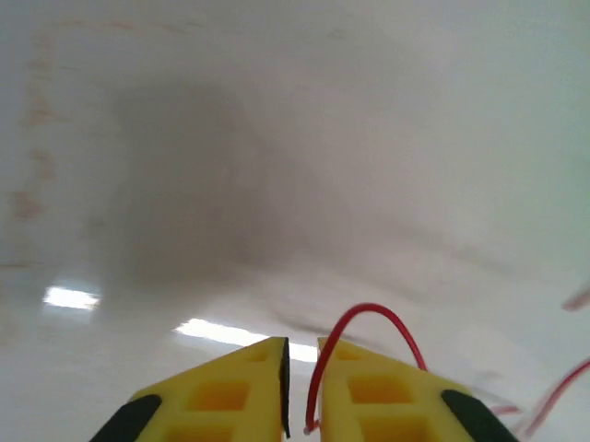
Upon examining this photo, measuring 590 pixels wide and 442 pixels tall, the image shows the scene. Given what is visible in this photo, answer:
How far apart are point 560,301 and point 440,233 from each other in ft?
0.250

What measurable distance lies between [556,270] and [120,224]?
166 mm

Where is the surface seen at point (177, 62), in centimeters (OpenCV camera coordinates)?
(-3.0, -4.0, 9.0)

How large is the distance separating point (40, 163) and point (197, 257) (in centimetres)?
4.5

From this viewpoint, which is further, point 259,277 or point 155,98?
point 259,277

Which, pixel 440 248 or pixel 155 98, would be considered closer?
pixel 155 98

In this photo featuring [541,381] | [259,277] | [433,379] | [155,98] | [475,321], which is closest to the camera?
[433,379]

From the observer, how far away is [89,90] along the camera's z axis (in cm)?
8.6

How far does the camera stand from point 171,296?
0.104 m

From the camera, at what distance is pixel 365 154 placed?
0.111 metres

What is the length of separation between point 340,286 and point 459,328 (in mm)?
57

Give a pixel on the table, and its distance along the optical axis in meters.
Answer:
(277, 138), 0.102 meters

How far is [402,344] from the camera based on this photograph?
5.31 inches

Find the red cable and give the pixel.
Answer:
[368, 307]

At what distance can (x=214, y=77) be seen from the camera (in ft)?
0.307

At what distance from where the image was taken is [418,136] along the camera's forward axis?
0.379 ft

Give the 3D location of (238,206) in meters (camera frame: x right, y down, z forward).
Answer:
(-0.016, -0.004, 0.104)

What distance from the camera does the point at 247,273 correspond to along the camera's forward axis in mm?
110

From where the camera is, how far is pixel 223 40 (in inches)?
3.63
